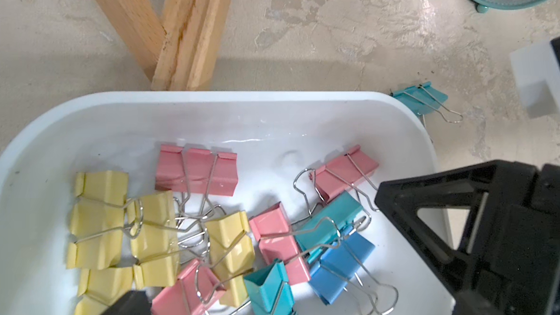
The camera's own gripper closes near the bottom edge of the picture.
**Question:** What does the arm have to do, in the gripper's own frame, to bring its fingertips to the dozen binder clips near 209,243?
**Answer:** Left by 0.063 meters, then down by 0.072 meters, then forward by 0.092 meters

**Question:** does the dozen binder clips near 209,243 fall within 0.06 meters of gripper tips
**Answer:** No

